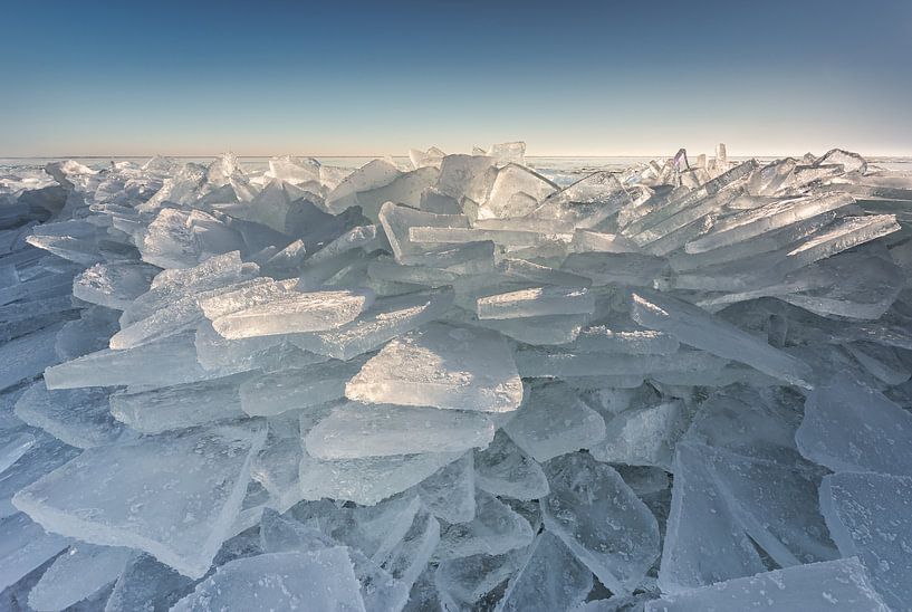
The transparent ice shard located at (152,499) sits 1.48 m from the camera.
